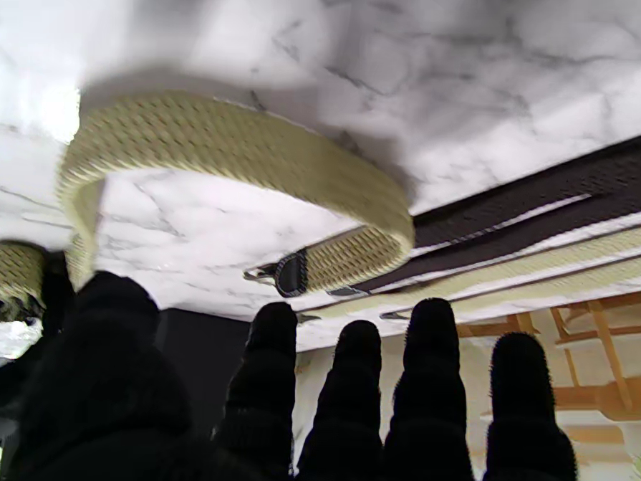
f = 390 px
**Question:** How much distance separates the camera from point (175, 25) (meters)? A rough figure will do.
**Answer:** 0.12 meters, roughly.

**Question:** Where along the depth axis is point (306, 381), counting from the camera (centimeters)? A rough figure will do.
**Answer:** It's about 86 centimeters away.

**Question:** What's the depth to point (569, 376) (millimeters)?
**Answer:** It's roughly 533 millimeters from the lens.

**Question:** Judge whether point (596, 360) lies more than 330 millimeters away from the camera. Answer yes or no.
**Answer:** yes

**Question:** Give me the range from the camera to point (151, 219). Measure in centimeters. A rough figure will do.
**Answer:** 24 centimeters.

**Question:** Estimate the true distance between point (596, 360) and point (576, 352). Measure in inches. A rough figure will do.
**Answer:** Just about 1 inch.

